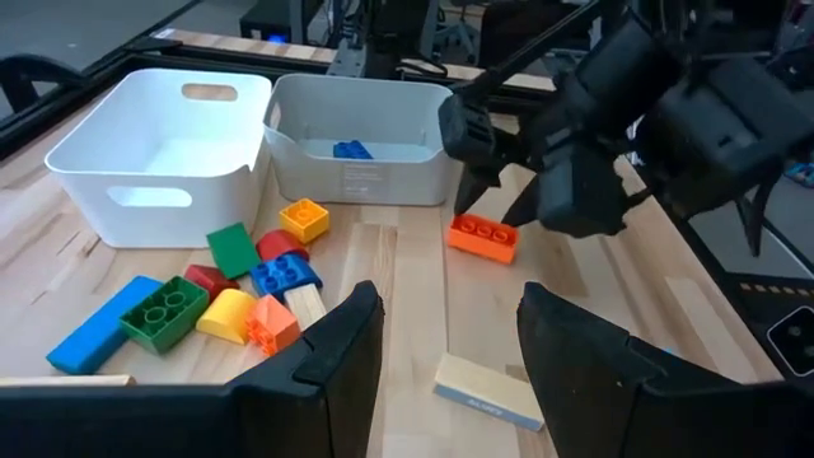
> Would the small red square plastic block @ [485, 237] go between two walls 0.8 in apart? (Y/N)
N
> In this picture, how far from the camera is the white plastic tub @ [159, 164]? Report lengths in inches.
17.2 in
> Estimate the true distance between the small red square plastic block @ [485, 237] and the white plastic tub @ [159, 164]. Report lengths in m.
0.351 m
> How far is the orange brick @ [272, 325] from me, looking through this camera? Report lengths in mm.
275 mm
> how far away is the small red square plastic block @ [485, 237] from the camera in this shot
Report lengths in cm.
38.1 cm
